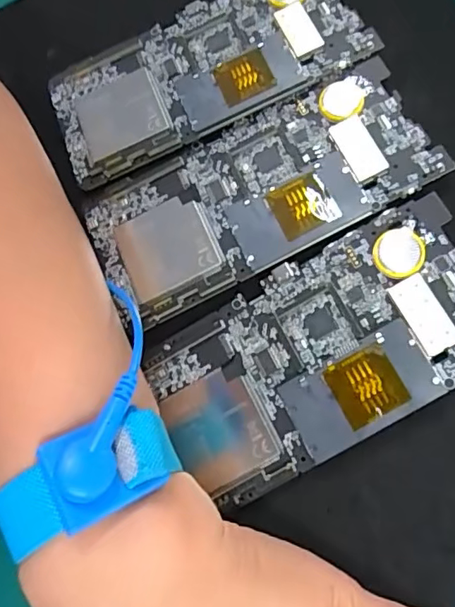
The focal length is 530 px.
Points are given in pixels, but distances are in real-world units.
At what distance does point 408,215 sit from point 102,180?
141mm

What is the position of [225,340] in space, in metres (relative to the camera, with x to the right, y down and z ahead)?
(-0.001, 0.015, 0.227)

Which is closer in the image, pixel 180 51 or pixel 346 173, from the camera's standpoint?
pixel 346 173

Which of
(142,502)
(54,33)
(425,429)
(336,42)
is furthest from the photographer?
(54,33)

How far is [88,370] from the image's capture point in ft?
0.616

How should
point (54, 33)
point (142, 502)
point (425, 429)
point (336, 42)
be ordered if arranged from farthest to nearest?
point (54, 33)
point (336, 42)
point (425, 429)
point (142, 502)

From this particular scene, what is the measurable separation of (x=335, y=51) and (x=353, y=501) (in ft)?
0.636

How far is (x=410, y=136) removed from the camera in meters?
0.217

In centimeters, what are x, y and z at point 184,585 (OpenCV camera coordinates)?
(-1.2, 8.2, 16.8)

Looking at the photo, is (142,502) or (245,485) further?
(245,485)

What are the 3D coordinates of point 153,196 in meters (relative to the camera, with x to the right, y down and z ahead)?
(-0.034, -0.051, 0.246)

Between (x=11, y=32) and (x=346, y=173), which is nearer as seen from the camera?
(x=346, y=173)

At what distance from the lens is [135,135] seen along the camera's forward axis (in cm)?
24.2

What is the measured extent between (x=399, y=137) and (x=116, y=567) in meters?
0.190

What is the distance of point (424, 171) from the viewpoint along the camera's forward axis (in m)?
0.213

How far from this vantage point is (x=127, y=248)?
241mm

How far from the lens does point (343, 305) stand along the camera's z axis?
215 mm

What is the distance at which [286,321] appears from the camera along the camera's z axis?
221 mm

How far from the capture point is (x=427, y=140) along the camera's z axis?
0.215 metres

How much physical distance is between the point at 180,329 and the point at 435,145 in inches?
5.30

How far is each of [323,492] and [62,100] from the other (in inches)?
8.63

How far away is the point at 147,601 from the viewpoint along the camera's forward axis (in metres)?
0.163

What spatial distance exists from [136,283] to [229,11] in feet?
0.472
